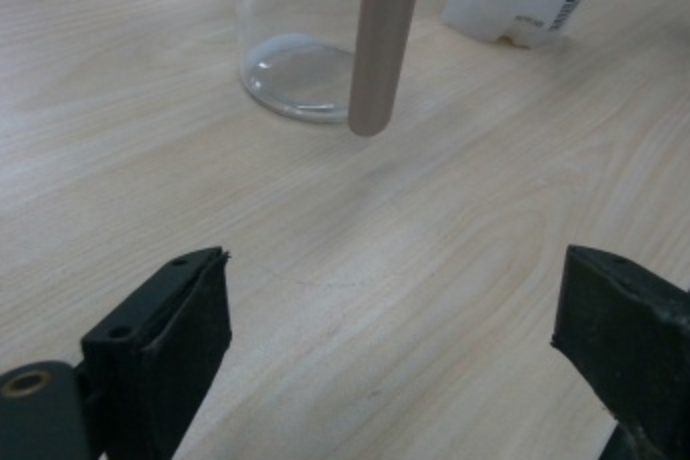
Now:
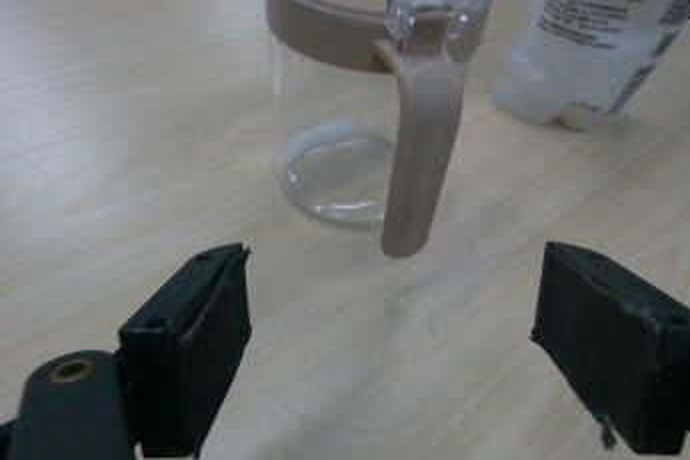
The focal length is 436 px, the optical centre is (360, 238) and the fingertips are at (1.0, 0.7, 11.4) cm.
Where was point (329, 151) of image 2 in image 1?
[291, 55]
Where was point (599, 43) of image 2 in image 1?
out of view
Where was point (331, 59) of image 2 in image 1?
out of view
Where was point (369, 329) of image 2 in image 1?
[339, 205]
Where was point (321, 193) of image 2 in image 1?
[284, 92]
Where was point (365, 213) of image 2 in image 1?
[328, 111]
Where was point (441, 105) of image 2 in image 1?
out of view
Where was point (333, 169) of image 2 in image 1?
[295, 71]
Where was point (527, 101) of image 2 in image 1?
[476, 17]
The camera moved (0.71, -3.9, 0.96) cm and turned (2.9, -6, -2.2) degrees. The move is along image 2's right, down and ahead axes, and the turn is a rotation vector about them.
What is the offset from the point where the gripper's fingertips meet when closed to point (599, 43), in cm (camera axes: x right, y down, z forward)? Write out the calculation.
Match in image 1: out of view, so can't triangulate
Depth by eye ≈ 21.7 cm
Right of the camera ≈ 12.0 cm
Down from the camera ≈ -9.9 cm
Offset = (right, down, depth) - fingertips = (12.0, -9.9, 21.7) - (1.0, 0.7, 11.4) = (11.0, -10.6, 10.3) cm
Between the fingers? no
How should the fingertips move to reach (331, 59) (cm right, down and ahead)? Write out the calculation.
Match in image 1: out of view, so can't triangulate
Depth by eye ≈ 14.3 cm
Right of the camera = (x - centre x) · depth / focal length = (331 - 360) · 14.3 / 436 = -1.0 cm
Down from the camera = (y - centre y) · depth / focal length = (59 - 238) · 14.3 / 436 = -5.9 cm
Offset = (right, down, depth) - fingertips = (-1.0, -5.9, 14.3) - (1.0, 0.7, 11.4) = (-2.0, -6.6, 2.9) cm
Between the fingers? no
